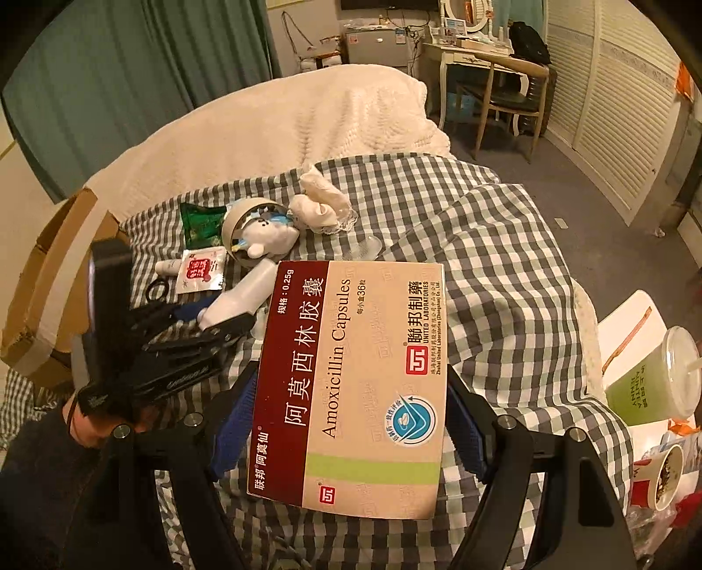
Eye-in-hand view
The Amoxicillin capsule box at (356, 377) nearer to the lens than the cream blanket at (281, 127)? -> yes
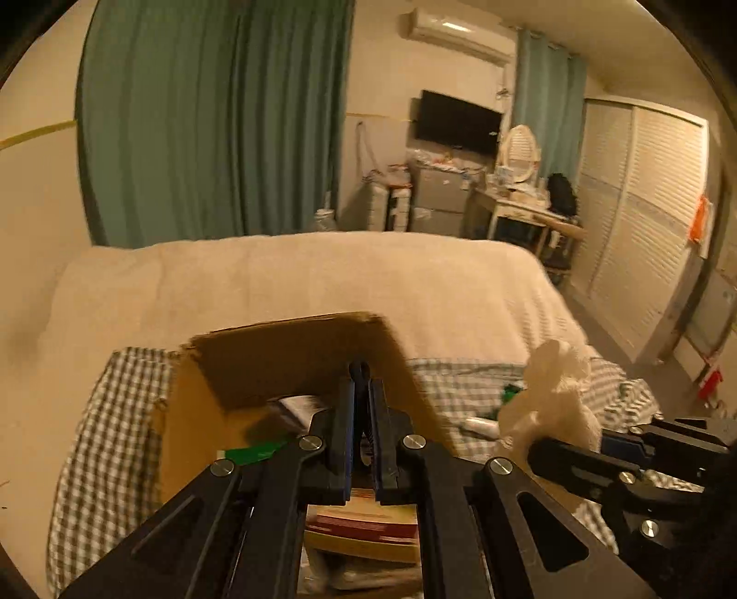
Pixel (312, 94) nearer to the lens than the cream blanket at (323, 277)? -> no
